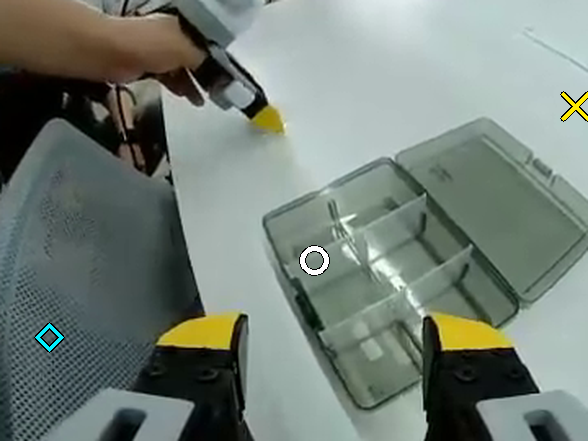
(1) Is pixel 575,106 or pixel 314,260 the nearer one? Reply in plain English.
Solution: Pixel 314,260 is nearer the lens.
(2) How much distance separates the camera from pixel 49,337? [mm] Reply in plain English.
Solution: Close to 190 mm.
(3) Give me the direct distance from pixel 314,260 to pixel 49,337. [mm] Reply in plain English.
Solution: Straight line: 203 mm.
